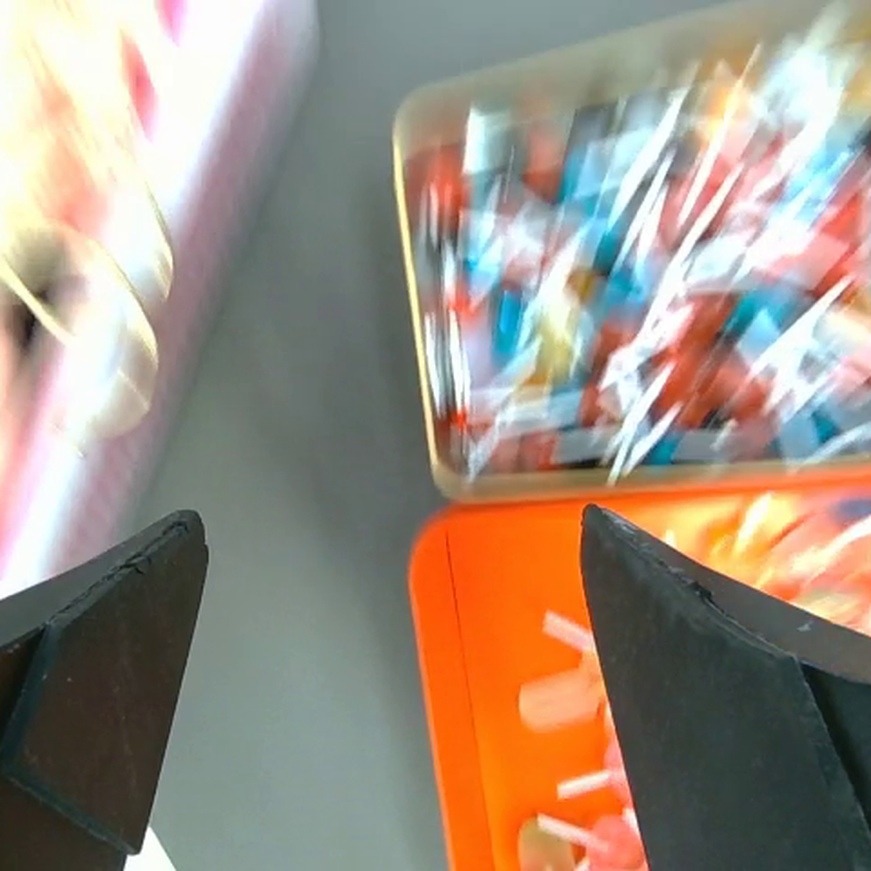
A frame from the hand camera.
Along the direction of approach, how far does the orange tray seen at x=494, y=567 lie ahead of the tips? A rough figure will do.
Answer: 56 mm.
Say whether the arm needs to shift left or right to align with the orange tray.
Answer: Right.
